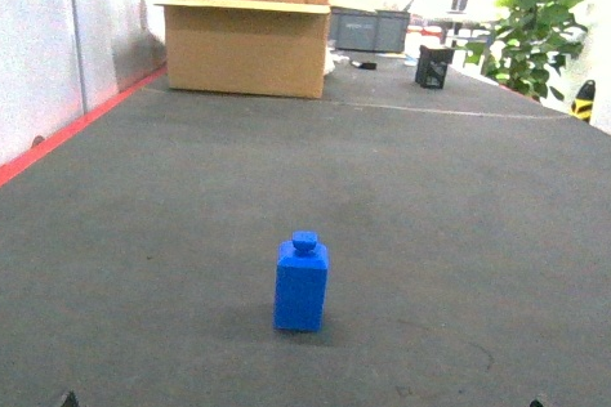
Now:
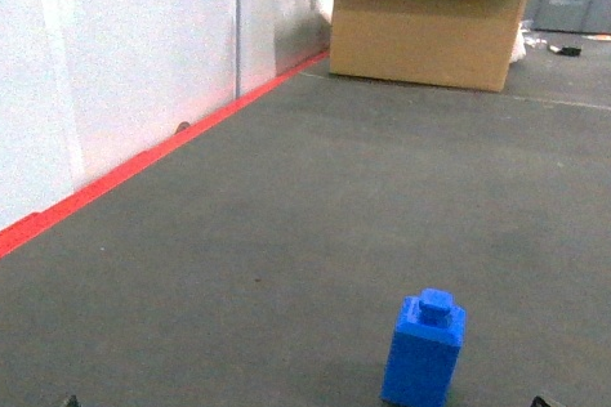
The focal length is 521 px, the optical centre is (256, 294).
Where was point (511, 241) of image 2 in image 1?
[348, 208]
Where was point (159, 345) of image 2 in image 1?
[74, 318]
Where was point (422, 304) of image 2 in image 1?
[295, 242]
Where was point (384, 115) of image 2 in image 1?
[227, 121]
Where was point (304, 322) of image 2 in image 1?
[198, 284]
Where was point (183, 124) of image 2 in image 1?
[38, 138]
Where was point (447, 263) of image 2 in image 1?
[304, 229]
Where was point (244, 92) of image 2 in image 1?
[91, 107]
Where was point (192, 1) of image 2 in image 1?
[32, 20]
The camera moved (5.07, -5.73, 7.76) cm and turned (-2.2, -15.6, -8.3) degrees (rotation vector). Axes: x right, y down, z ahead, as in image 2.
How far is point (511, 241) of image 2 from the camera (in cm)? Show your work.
Same point in image 1: (348, 208)
Lens distortion: small
Corrected for the turn = (348, 208) rotated by (2.2, 15.6, 8.3) degrees = (521, 205)
Parallax in y = 205 - 241 = -36 px
Pixels from centre = 205 - 294 = -89 px
Depth = (focal length * move down - pixels from centre * move ahead) / parallax = (521 * (-5.73) - (-89) * 7.76) / (-36) = (-2985.33 - (-690.64)) / (-36) = -2294.69 / (-36) = 63.7 cm
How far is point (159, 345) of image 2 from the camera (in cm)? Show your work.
Same point in image 1: (74, 318)
Lens distortion: small
Corrected for the turn = (74, 318) rotated by (2.2, 15.6, 8.3) degrees = (222, 282)
Parallax in x = 222 - 159 = 63 px
Pixels from centre = 222 - 256 = -34 px
Depth = (focal length * move right - pixels from centre * move ahead) / parallax = (521 * 5.07 - (-34) * 7.76) / 63 = (2641.47 - (-263.84)) / 63 = 2905.31 / 63 = 46.1 cm
